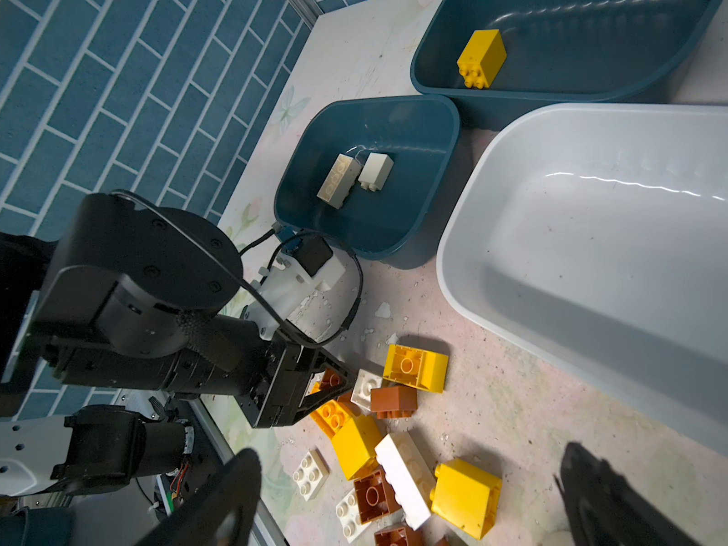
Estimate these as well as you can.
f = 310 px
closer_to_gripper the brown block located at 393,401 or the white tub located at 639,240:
The brown block.
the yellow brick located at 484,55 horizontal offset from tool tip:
Right: 0.09 metres.
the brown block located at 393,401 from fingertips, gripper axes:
Left: 0.01 metres / down: 0.12 metres / forward: 0.14 metres.
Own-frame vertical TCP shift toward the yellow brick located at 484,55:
Up.
